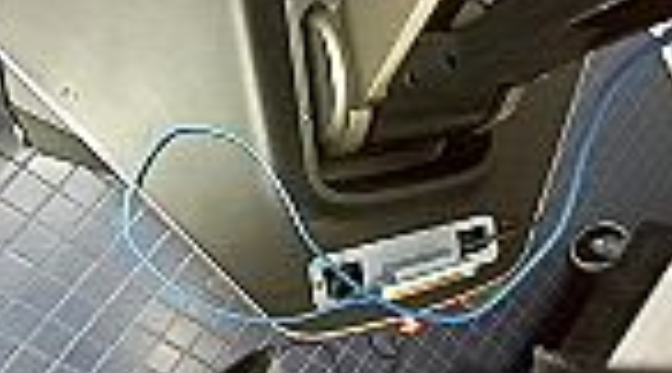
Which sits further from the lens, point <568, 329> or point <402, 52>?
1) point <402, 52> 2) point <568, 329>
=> 2
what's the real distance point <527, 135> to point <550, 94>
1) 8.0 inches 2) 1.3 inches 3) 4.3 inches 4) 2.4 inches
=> 4
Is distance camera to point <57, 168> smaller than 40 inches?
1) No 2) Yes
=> 2
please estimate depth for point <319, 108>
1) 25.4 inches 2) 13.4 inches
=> 2
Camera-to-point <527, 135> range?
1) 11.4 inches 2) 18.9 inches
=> 2
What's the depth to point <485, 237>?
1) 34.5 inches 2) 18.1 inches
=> 2
